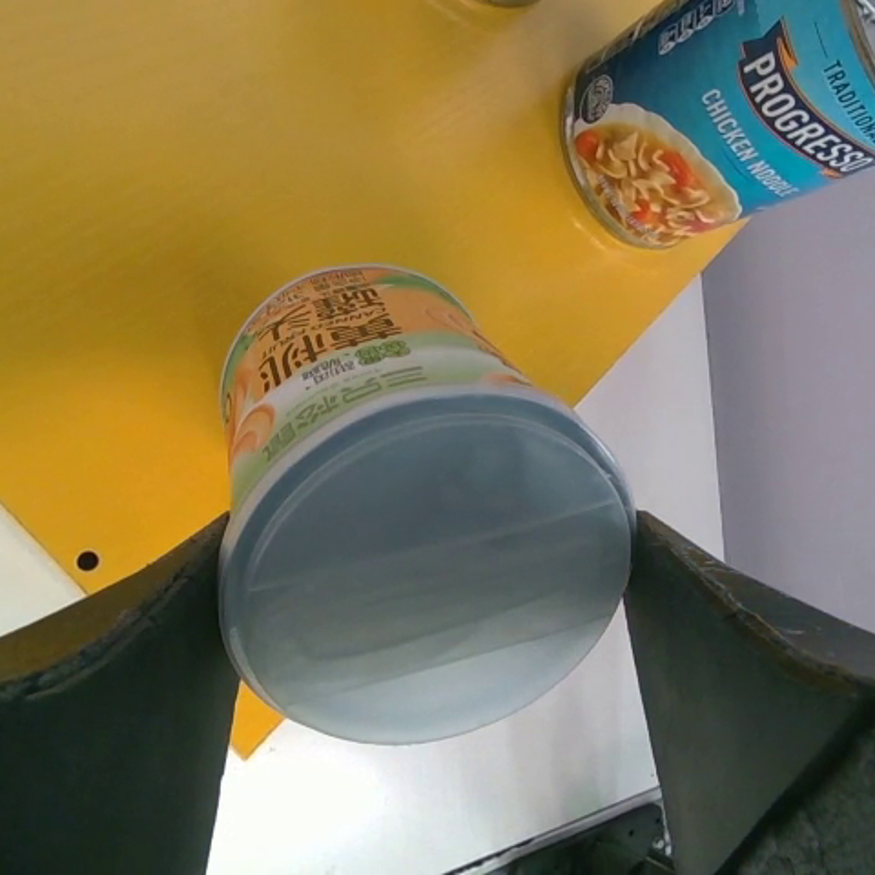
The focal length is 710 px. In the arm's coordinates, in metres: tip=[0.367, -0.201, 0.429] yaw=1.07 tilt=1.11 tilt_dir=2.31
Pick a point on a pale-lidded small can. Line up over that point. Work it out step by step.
Pale-lidded small can: pixel (427, 555)
Going straight down, the gripper lands at: (439, 527)
Error right in the image ≈ -0.020 m
Error up in the image ≈ -0.004 m
Image right, in the arm's axes = (cos(yaw), sin(yaw)) = (cos(1.07), sin(1.07)) = (0.480, 0.877)
Image up, in the arm's axes = (-sin(yaw), cos(yaw)) = (-0.877, 0.480)
Move = error right × image right + error up × image up = -0.020 × (0.480, 0.877) + (-0.004) × (-0.877, 0.480) = (-0.006, -0.019) m
Target = tip + move = (0.367, -0.201) + (-0.006, -0.019) = (0.361, -0.220) m
Distance to move = √((-0.006)² + (-0.019)²) = 0.01992 m
Lined up to begin with (within 0.02 m)? 0.01992 < 0.02, so yes
